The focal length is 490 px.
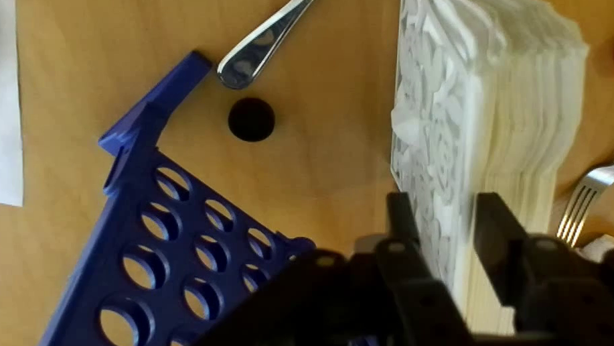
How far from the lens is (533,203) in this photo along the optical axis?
0.168 meters

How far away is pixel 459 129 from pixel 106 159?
0.886 feet

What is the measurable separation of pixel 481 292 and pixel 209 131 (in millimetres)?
216

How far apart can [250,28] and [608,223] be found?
0.337m

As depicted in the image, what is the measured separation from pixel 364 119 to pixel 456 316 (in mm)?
253

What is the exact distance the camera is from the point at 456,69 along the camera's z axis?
16.2 centimetres

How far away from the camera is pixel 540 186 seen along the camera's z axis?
16.4 cm

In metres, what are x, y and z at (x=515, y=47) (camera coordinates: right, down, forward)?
(0.063, -0.038, 0.143)

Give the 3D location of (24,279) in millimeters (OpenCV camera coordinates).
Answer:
(-228, 87, 429)

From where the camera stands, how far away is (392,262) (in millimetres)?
120

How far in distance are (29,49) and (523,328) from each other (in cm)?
30.6

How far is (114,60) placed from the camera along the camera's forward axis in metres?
0.310

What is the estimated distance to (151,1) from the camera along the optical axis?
0.288m

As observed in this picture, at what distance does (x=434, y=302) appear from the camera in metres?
0.095

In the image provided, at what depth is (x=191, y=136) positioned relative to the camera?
0.344m

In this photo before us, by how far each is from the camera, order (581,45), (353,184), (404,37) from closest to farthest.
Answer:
(581,45), (404,37), (353,184)

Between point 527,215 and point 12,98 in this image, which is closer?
point 527,215

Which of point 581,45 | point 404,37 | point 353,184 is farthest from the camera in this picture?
point 353,184

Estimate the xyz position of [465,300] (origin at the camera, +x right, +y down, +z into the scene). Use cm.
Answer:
(6.3, 5.1, 19.2)

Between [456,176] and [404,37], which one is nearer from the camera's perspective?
[456,176]

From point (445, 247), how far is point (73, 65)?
0.248m

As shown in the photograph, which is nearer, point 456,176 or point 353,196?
point 456,176

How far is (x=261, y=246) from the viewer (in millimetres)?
326
